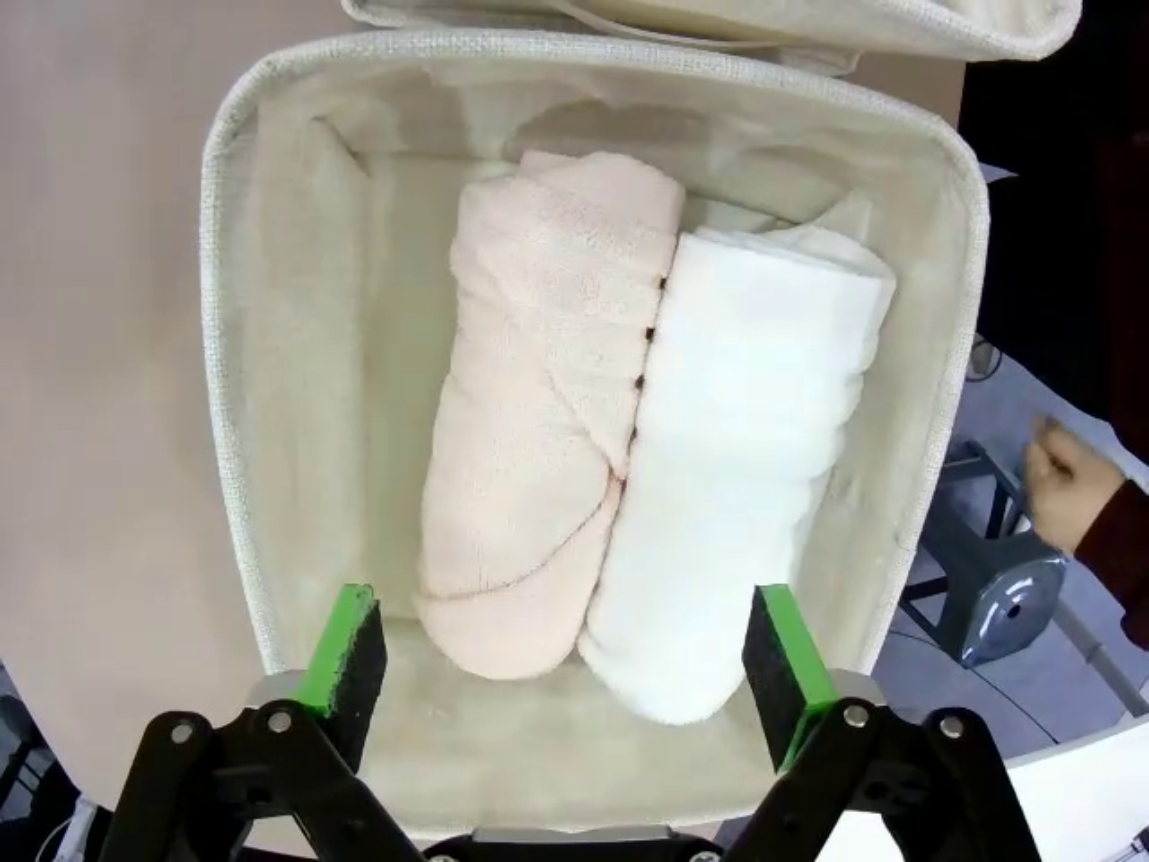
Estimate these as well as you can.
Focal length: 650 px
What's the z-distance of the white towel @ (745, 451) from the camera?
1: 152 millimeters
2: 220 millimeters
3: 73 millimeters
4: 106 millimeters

2

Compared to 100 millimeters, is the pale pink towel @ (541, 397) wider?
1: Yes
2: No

2

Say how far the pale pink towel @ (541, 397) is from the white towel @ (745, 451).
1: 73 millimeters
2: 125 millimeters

1

